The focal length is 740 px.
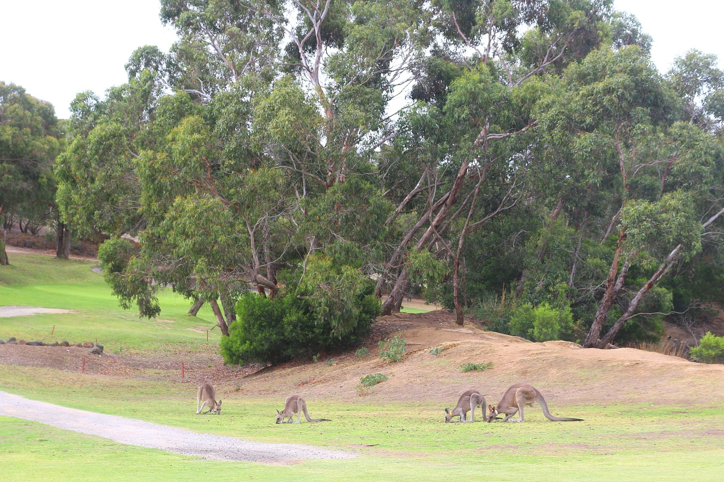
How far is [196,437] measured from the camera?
13.3 metres

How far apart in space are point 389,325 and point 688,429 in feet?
73.3

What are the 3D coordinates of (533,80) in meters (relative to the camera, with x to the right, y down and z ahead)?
(7.74, -7.24, 33.36)

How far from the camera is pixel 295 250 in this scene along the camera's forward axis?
32.4 metres

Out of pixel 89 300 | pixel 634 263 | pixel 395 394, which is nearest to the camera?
pixel 395 394

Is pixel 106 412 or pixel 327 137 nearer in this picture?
pixel 106 412

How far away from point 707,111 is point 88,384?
3069cm

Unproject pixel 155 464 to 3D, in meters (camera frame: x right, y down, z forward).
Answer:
(-2.76, 2.99, 9.95)

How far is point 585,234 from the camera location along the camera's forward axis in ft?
145

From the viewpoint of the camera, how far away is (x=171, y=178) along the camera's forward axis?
2907cm

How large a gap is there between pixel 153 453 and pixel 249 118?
796 inches

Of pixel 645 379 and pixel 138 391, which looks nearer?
pixel 645 379

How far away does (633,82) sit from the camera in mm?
31417

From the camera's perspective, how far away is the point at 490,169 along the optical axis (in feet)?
112

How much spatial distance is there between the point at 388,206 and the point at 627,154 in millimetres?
11650

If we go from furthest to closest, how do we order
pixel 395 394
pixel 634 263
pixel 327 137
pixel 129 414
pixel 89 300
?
pixel 89 300
pixel 634 263
pixel 327 137
pixel 395 394
pixel 129 414

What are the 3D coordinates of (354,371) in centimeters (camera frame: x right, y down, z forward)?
(-28, 478, 2705)

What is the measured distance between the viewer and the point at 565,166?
1323 inches

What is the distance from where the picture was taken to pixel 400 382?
77.7 ft

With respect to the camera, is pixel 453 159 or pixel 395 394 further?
pixel 453 159

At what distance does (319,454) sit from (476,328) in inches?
1005

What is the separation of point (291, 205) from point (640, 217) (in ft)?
47.6

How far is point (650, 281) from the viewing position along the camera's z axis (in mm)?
33839
